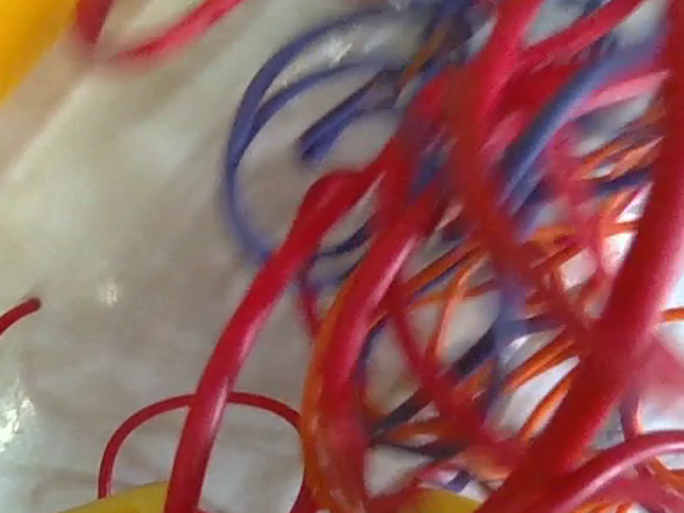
The actual distance between the spot at (109, 4) and the spot at (181, 0) is close to 10 millimetres.
Relative to the camera, the spot at (553, 238) sits at a depth of 105 millimetres.
The camera sees the spot at (109, 4) at a depth of 98 millimetres.
From where the picture was taken, the spot at (524, 338) is about 114 millimetres away.
The camera sees the spot at (181, 0) at a depth of 100 millimetres.
The distance between the lens and the spot at (51, 322) is 101 millimetres.
